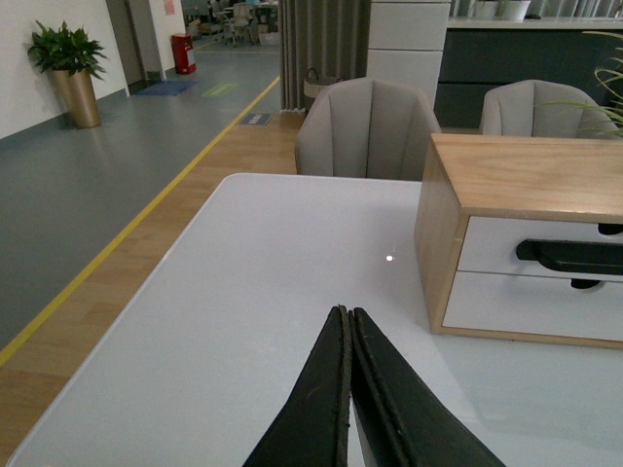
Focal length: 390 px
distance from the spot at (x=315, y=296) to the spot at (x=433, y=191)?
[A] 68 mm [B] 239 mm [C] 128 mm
B
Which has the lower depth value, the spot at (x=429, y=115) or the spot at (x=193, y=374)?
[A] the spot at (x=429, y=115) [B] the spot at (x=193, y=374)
B
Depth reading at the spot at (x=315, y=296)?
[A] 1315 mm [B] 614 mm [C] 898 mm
B
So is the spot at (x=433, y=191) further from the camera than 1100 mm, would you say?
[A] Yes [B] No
B
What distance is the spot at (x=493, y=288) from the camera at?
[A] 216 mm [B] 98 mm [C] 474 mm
C
